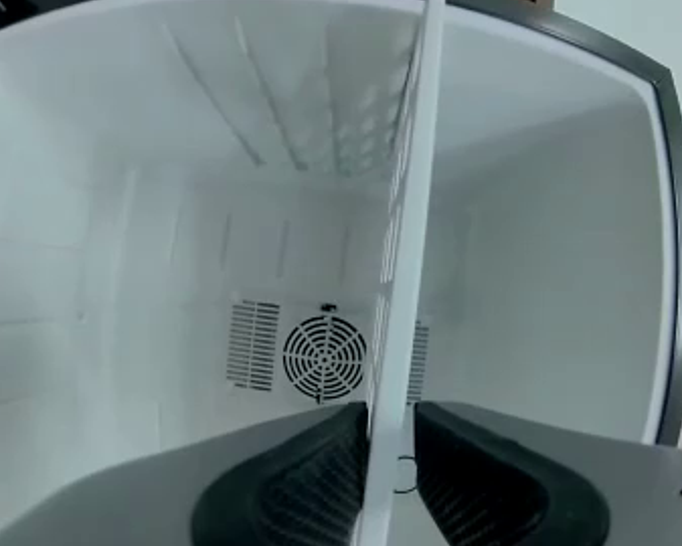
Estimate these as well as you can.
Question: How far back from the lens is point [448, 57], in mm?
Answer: 113 millimeters

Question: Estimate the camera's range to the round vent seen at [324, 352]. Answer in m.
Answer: 0.285 meters

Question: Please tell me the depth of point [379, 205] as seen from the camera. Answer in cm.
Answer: 29.6 centimeters

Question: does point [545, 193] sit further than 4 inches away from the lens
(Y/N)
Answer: Y

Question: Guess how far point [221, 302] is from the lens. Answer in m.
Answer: 0.300 meters

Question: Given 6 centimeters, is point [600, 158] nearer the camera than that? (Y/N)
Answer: N

